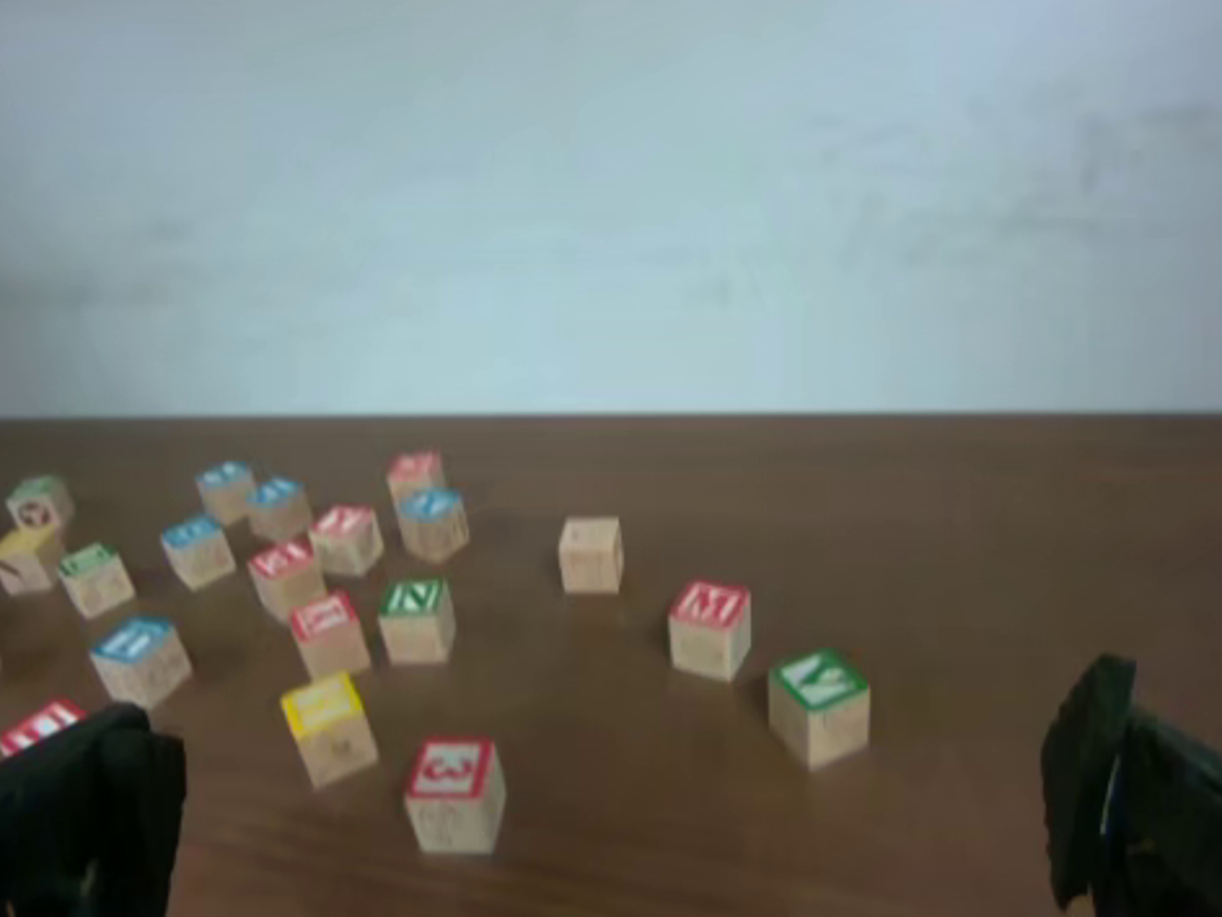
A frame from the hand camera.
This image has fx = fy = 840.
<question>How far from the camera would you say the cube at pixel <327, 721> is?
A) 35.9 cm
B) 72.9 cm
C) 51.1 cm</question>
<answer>A</answer>
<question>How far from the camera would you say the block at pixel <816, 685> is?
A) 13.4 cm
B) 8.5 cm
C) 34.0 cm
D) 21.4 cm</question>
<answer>C</answer>
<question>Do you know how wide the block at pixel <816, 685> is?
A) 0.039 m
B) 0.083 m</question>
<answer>A</answer>
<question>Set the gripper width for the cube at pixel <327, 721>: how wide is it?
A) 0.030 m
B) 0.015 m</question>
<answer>A</answer>
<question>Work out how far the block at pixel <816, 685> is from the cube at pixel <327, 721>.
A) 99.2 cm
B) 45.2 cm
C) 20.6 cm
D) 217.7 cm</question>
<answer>C</answer>
